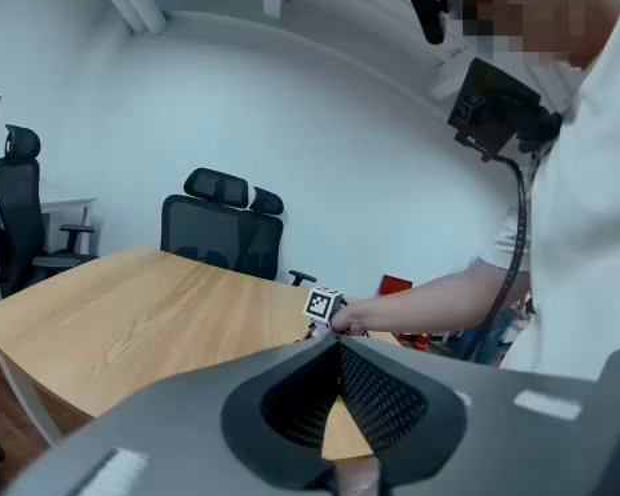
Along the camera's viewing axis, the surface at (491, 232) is 176 centimeters out.
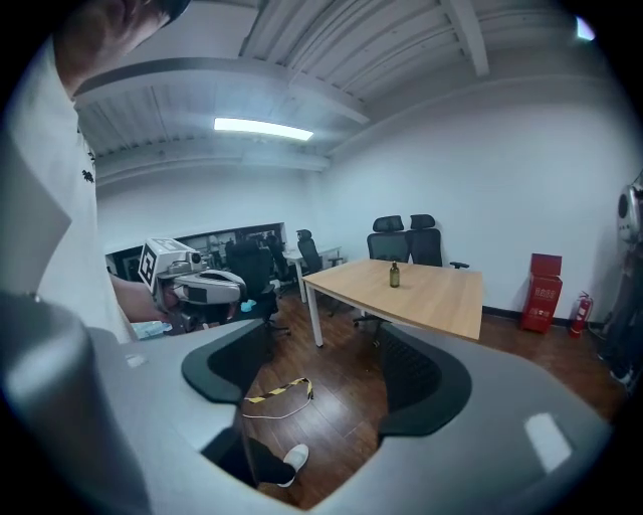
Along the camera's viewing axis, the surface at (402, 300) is 64 centimeters out.
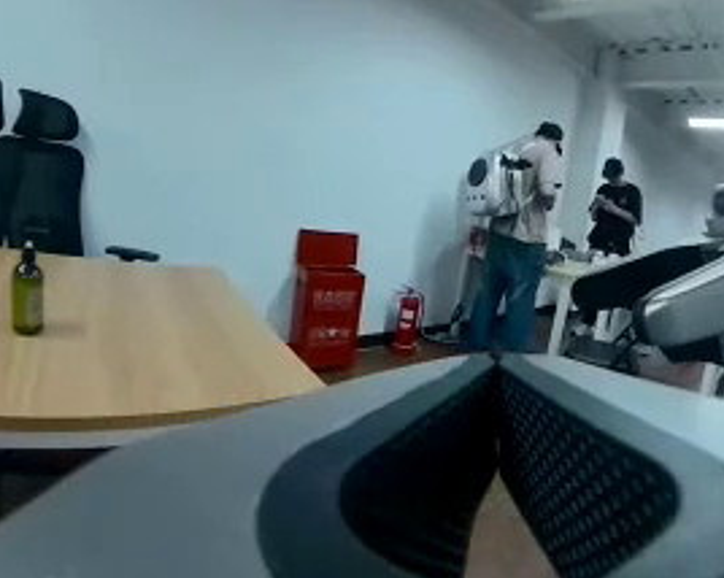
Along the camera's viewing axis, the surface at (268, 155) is 181 centimeters out.
